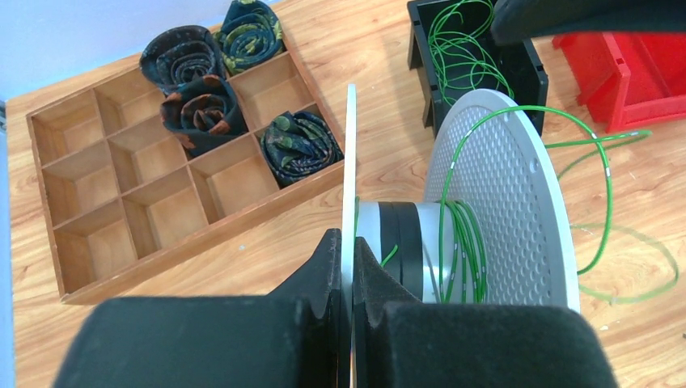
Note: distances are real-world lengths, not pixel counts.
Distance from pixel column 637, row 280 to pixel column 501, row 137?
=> 348 mm.
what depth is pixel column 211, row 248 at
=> 417 mm.
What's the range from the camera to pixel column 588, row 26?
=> 122 mm.
